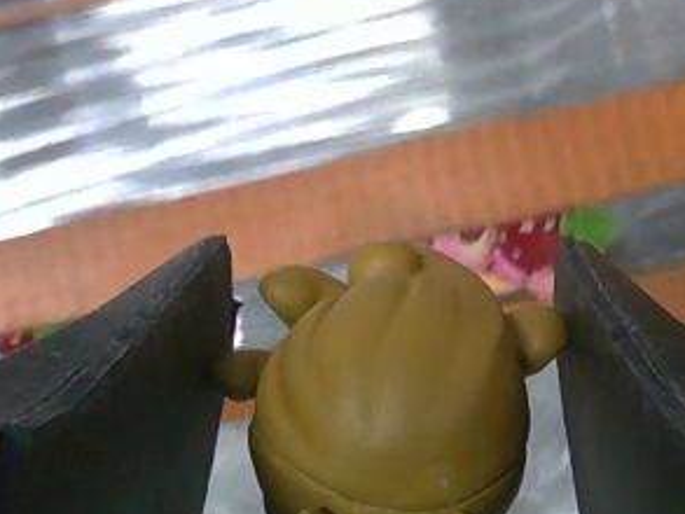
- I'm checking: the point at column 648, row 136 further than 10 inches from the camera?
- nope
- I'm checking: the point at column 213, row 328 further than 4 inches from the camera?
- yep
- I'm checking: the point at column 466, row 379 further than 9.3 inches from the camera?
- nope
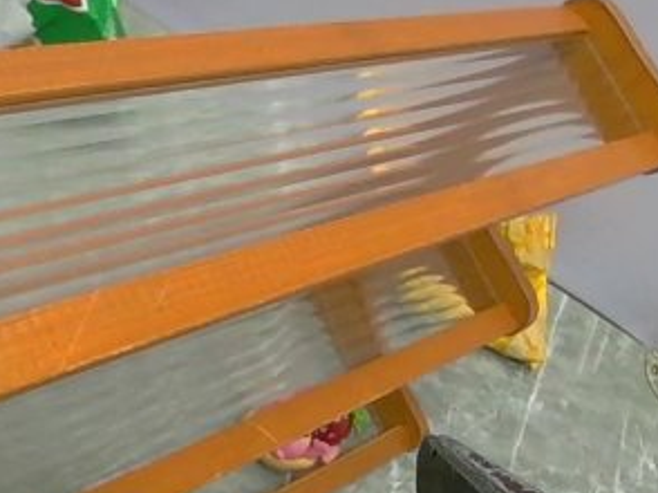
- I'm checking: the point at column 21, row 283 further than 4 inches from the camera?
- yep
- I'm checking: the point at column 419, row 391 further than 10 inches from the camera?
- yep
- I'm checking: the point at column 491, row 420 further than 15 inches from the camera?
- yep
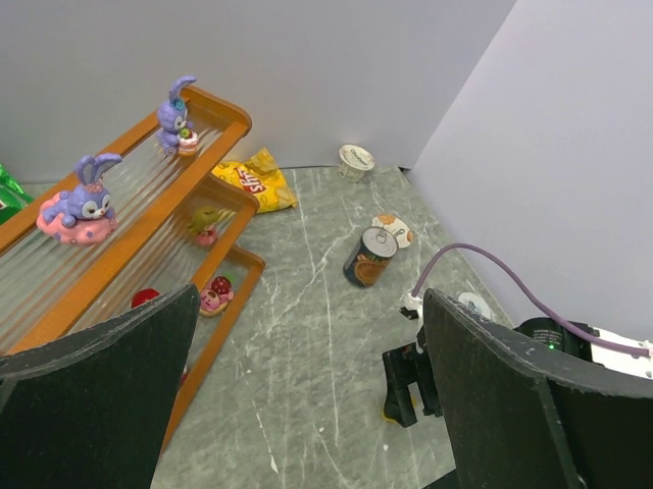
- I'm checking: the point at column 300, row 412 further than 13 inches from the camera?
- yep
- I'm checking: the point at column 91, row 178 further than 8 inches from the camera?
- yep
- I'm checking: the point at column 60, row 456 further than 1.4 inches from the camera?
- yep
